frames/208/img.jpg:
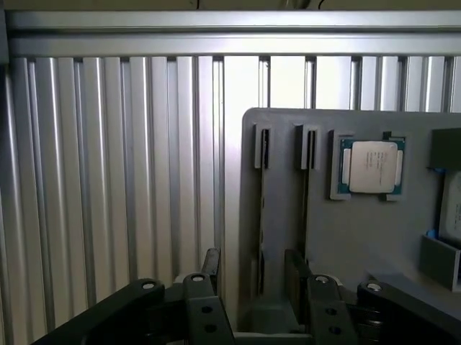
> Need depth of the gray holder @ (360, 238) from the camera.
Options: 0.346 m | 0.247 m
0.247 m
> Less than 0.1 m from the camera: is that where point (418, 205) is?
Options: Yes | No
No
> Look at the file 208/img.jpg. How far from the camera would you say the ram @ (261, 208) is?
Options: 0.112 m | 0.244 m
0.244 m
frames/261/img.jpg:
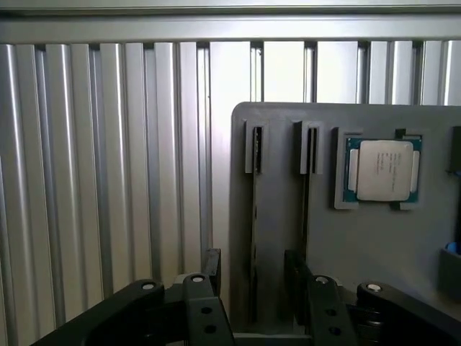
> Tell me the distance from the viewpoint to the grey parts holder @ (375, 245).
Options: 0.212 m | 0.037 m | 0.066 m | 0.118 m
0.212 m
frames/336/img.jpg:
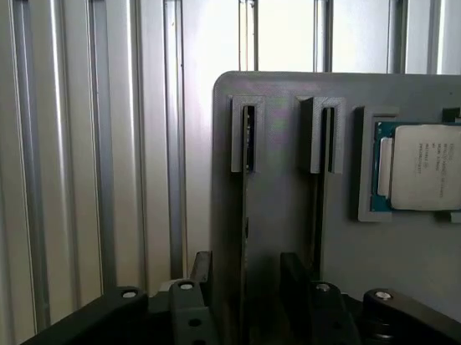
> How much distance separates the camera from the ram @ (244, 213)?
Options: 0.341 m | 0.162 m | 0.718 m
0.162 m
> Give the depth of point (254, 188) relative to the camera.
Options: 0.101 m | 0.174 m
0.174 m
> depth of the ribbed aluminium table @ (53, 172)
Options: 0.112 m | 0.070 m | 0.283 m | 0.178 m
0.178 m
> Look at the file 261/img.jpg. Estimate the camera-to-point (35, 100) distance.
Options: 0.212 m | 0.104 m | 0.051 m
0.212 m
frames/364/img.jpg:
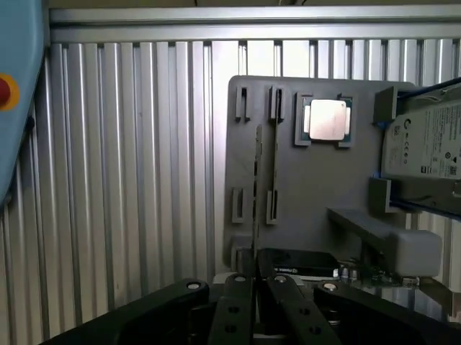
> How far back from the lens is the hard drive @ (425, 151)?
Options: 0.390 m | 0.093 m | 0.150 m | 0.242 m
0.242 m
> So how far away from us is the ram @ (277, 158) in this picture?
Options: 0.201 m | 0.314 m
0.314 m
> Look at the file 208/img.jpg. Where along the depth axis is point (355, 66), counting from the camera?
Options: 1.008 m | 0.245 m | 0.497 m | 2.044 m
0.245 m
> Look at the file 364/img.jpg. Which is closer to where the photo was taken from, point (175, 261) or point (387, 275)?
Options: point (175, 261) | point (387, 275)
point (387, 275)
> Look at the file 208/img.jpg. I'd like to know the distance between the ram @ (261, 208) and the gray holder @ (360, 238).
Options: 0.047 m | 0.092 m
0.092 m
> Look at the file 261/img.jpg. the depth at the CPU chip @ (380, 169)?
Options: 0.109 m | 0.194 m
0.194 m
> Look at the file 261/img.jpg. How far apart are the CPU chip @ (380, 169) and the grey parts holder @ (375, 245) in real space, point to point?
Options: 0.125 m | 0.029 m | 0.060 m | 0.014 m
0.060 m
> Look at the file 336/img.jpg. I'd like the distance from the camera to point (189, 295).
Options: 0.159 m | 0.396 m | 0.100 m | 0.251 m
0.100 m
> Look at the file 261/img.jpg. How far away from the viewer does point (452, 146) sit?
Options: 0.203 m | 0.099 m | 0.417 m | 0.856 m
0.203 m
